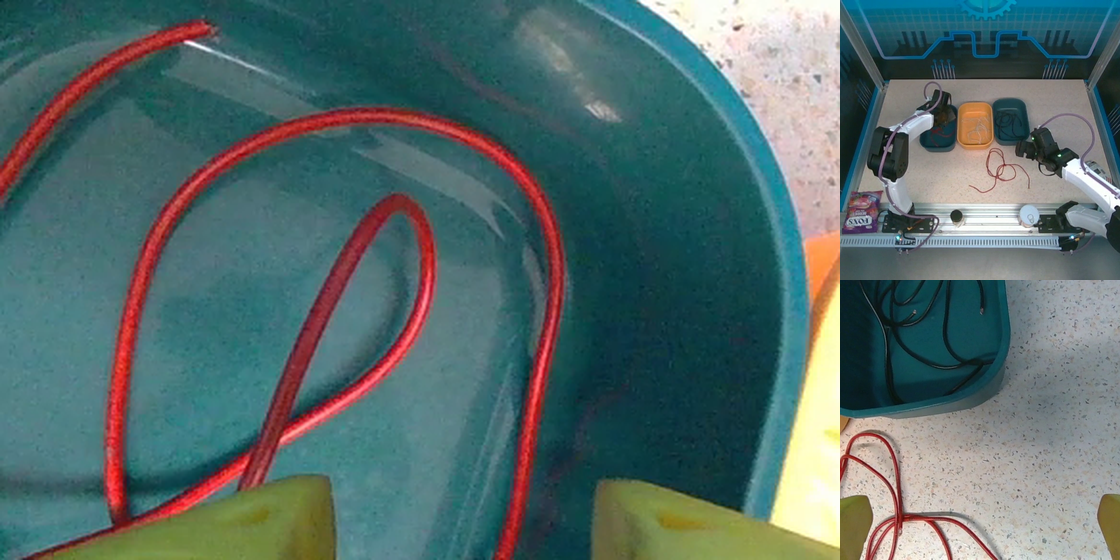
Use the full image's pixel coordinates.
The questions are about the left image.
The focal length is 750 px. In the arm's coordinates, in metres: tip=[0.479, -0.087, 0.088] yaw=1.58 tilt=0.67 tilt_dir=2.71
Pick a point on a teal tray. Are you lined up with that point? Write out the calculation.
Teal tray: at (683, 112)
Spot straight below the gripper: (362, 446)
Error right in the picture: about 0.041 m
Error up in the picture: about 0.059 m
Picture right, in the arm's axes = (cos(yaw), sin(yaw)) = (cos(1.58), sin(1.58)) = (-0.009, 1.000)
Picture up, in the arm's axes = (-sin(yaw), cos(yaw)) = (-1.000, -0.009)
Move = error right * picture right + error up * picture up = 0.041 * (-0.009, 1.000) + 0.059 * (-1.000, -0.009) = (-0.059, 0.040) m
Target = tip + move = (0.479, -0.087) + (-0.059, 0.040) = (0.420, -0.047) m
Distance to move = sqrt((-0.059)^2 + 0.040^2) = 0.071 m
Lined up (within 0.02 m)? 0.071 >= 0.02, so no
